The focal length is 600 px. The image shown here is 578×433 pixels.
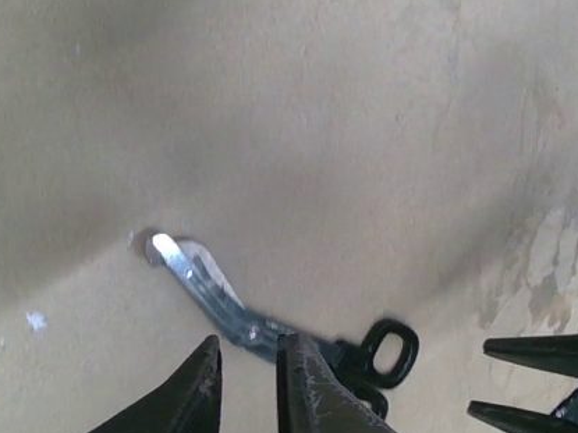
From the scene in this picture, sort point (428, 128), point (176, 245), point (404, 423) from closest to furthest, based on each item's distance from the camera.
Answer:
1. point (176, 245)
2. point (428, 128)
3. point (404, 423)

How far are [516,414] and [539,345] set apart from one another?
26 millimetres

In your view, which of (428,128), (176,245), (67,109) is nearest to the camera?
(67,109)

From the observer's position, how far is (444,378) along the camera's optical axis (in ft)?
0.971

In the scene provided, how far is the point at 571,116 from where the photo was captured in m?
0.305

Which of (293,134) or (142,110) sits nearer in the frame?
(142,110)

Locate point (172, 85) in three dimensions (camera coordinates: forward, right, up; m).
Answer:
(0.189, -0.036, 0.041)

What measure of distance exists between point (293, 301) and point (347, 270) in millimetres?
27

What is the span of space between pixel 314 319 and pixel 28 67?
0.453ft

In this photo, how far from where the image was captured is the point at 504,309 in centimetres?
31.0

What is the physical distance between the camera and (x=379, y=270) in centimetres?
25.5

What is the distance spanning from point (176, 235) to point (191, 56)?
0.190 ft

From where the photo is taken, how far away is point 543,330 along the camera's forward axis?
33.6 centimetres

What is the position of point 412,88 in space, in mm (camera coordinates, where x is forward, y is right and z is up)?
(243, 50, 51)

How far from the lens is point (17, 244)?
0.174 metres

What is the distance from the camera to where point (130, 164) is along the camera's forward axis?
0.614ft

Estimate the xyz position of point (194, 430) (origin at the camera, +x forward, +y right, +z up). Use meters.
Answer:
(0.087, -0.014, -0.032)

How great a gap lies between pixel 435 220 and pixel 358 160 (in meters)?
0.054

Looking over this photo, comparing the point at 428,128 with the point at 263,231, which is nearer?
the point at 263,231

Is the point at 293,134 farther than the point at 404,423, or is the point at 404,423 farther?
the point at 404,423

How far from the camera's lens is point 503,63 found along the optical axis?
0.880 feet

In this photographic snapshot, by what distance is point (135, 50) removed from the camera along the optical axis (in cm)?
18.1

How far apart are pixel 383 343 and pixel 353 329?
0.83 inches
